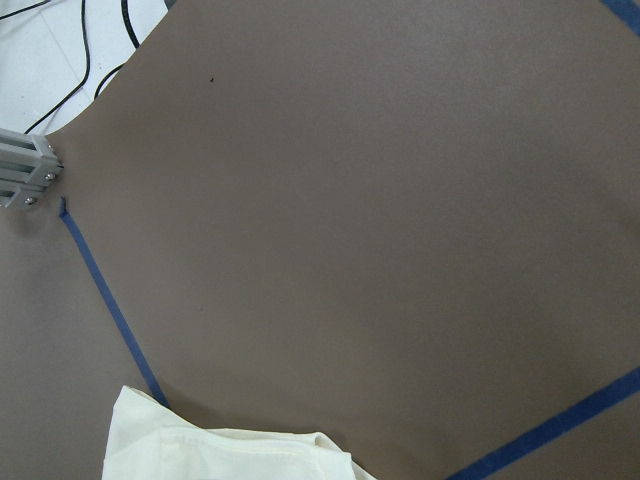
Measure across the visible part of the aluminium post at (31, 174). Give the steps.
Physical size ≈ 6.3 cm
Endpoints: (31, 135), (31, 204)
Size in pixels = 204 - 135 = 69 px
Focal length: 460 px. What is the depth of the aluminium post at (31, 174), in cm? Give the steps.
Distance from the camera = focal length × physical size / size in pixels = 460 × 6.3 / 69 = 42.0 cm
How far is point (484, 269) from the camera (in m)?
0.270
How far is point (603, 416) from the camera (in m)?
0.241
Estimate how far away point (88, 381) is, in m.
0.396
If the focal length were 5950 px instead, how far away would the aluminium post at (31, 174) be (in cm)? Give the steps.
Distance from the camera = focal length × physical size / size in pixels = 5950 × 6.3 / 69 = 543.3 cm
